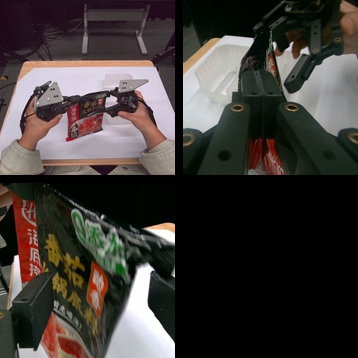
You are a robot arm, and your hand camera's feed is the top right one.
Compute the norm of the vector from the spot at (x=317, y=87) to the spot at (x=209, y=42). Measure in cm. 50.0 cm.
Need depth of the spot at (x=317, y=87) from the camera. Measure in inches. 16.6 in.
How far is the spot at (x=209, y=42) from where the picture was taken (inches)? 26.3 in.
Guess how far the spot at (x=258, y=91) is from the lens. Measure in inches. 3.5 in.
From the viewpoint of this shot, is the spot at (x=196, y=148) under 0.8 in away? No.
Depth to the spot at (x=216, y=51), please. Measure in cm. 41.8 cm.
